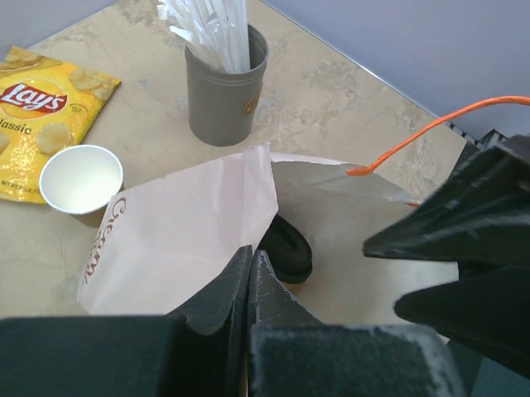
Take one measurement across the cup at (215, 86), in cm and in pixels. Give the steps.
Real size ~ 10.2 cm
Edges: (187, 88), (262, 84)
Size in pixels = sqrt((262 - 187)**2 + (88 - 84)**2) = 75 px
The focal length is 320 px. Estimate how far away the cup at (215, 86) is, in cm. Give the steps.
Depth = focal length * real size / size in pixels = 320 * 10.2 / 75 = 43.5 cm
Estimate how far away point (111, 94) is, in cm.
51.6
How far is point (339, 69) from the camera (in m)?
0.652
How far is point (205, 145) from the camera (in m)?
0.518
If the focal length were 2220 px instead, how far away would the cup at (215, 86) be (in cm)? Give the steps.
Depth = focal length * real size / size in pixels = 2220 * 10.2 / 75 = 301.9 cm
